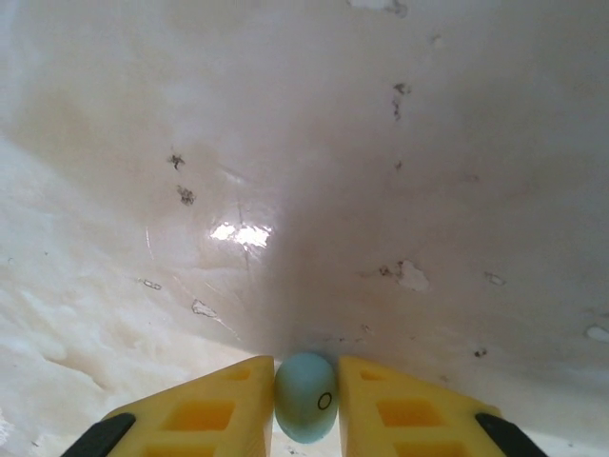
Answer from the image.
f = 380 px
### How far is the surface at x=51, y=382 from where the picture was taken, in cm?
About 13.5 cm

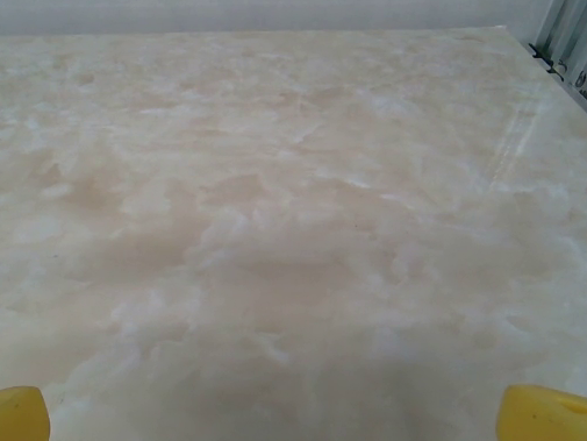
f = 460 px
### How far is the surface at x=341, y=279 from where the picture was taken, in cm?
About 22.4 cm

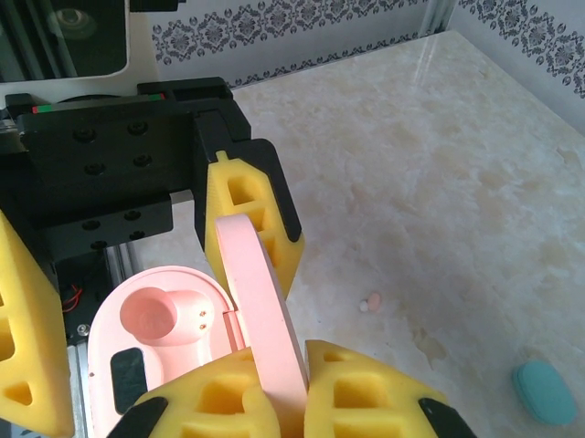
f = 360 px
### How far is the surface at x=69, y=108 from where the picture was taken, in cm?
About 11.3 cm

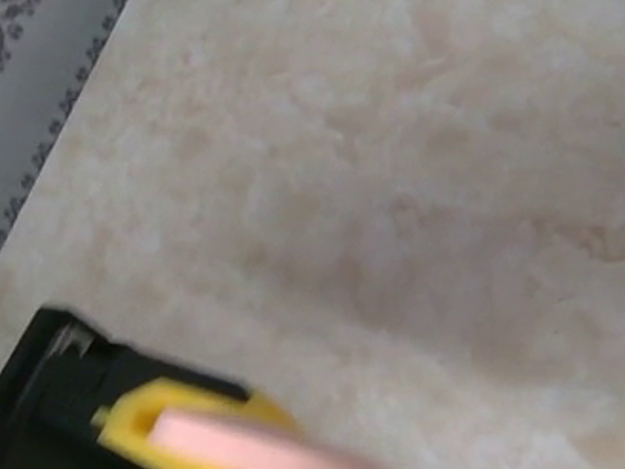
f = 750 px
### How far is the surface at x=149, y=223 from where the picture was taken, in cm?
About 61.7 cm

